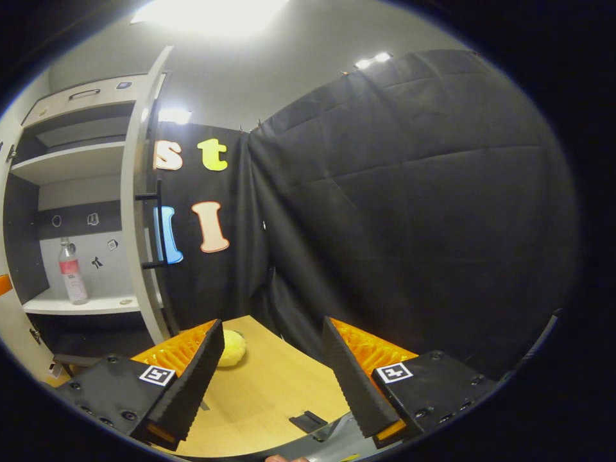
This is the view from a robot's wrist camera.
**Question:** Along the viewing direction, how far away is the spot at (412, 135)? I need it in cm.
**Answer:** It's 58.2 cm away.

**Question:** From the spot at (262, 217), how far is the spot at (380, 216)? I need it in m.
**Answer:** approx 0.682 m

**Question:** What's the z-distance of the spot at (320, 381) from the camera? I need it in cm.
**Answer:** Roughly 48.4 cm from the viewpoint.

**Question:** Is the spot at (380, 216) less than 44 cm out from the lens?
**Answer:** No.

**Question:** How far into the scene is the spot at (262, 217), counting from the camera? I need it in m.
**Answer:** It's 1.150 m away.

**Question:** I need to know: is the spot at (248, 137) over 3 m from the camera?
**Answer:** No.

